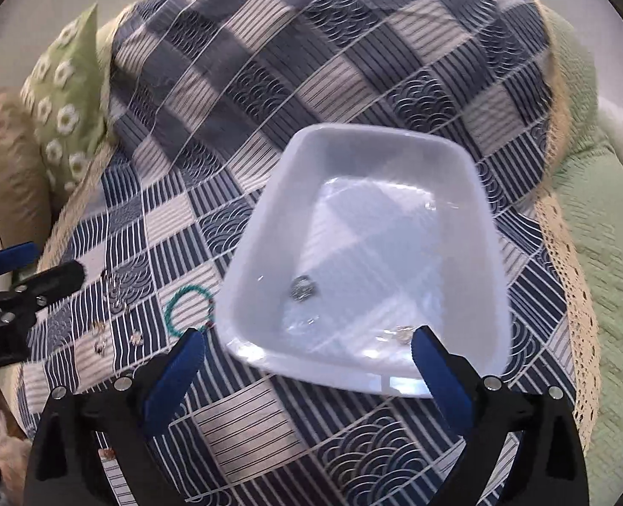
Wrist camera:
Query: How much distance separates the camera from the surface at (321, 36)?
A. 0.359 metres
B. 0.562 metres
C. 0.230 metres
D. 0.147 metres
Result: C
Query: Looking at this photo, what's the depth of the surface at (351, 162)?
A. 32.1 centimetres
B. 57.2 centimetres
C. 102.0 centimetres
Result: A
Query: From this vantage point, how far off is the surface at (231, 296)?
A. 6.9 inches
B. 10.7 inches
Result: A
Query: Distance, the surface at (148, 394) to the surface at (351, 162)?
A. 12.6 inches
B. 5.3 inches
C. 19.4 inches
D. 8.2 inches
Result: A
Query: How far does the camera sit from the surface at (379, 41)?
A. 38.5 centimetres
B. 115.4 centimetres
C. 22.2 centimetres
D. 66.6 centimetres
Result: C
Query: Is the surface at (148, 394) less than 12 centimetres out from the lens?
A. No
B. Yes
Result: B
